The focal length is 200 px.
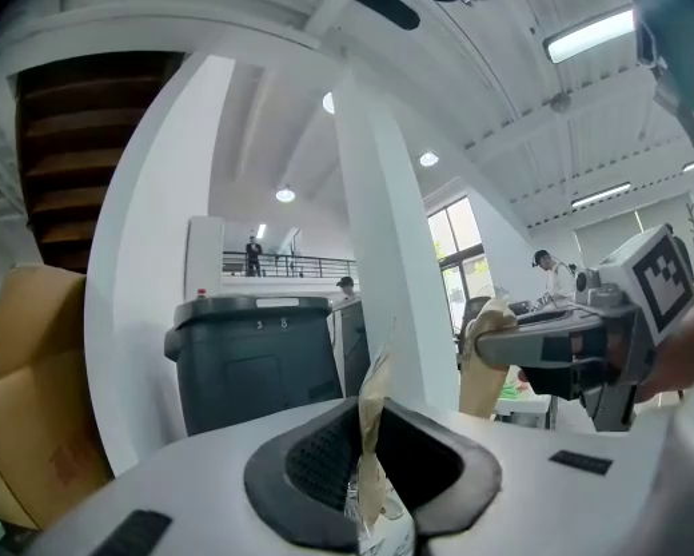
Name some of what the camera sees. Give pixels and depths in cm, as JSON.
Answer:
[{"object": "dark bin", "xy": [256, 358], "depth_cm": 53.4}, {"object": "packet", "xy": [373, 455], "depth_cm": 8.5}]

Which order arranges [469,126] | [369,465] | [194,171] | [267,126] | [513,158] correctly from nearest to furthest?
[369,465], [194,171], [469,126], [513,158], [267,126]

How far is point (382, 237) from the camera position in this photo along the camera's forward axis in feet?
2.219

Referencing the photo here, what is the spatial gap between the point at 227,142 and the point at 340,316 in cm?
479.2

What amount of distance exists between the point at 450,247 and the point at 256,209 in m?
5.701

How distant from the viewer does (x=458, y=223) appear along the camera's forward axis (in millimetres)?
5261

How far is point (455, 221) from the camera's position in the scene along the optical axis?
5.318m

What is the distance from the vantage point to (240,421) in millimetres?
444

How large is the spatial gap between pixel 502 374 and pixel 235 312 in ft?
1.898

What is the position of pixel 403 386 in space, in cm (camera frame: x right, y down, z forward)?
(17.7, 34.5, 56.6)

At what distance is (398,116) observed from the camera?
1.312 meters

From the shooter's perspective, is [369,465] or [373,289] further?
[373,289]

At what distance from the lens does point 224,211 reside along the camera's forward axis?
16.567 ft

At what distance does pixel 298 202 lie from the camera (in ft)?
19.761

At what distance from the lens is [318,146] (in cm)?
411.1

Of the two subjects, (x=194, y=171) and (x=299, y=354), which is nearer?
(x=299, y=354)

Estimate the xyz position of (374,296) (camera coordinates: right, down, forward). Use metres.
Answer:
(0.097, 0.064, 0.708)

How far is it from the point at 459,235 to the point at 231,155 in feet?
20.383
